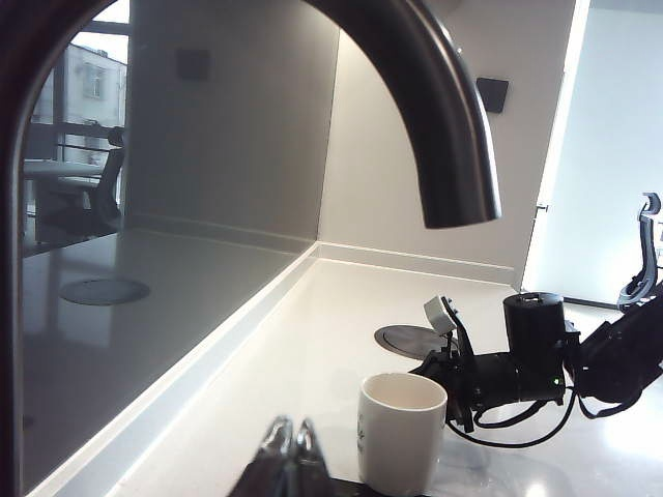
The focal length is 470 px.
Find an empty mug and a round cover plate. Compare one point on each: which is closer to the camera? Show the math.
Empty mug: at (402, 433), depth ≈ 44.1 cm
Round cover plate: at (406, 340), depth ≈ 84.9 cm
Depths: 44.1 < 84.9
Closer to the camera: empty mug
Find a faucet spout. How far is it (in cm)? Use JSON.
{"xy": [440, 124], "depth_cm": 13.8}
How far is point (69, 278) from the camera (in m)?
0.367
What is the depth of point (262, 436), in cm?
52.9
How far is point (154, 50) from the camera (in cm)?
43.1
